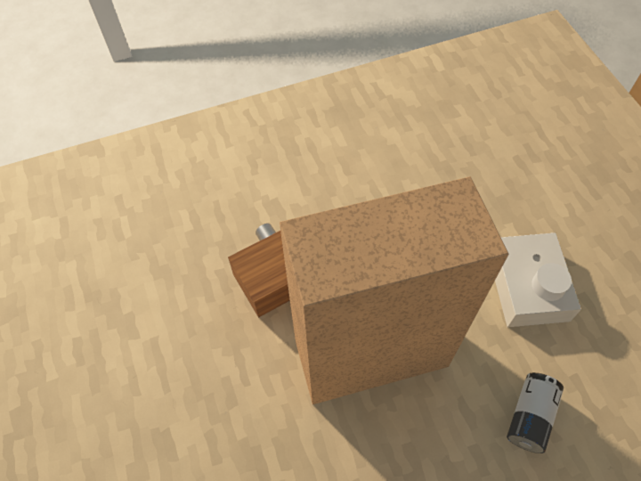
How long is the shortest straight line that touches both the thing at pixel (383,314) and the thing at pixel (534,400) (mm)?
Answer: 66
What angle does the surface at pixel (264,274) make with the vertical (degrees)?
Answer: 90
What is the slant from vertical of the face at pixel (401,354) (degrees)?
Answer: 0
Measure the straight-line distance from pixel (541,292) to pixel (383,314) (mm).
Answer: 228
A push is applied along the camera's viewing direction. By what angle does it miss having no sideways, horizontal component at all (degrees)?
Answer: 30
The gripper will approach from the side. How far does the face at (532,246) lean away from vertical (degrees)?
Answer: 90
